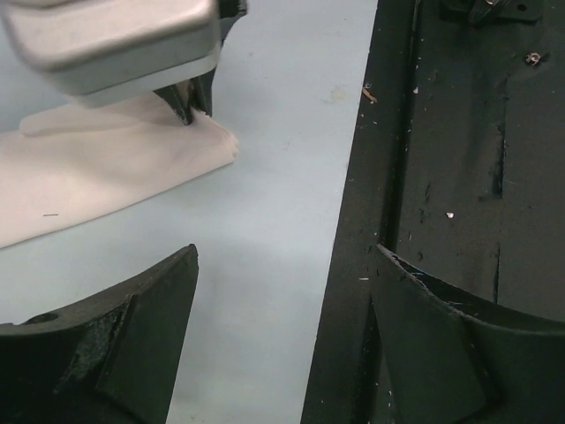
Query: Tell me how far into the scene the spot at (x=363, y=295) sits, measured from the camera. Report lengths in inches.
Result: Approximately 8.1 inches.
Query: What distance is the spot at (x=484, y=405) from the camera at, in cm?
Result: 6.8 centimetres.
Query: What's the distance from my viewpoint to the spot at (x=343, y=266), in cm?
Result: 21.3 centimetres from the camera.
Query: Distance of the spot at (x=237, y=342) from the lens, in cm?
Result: That's 19.8 centimetres.
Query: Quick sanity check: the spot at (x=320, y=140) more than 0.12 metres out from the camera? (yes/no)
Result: yes
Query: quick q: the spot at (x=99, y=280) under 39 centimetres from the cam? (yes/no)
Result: yes
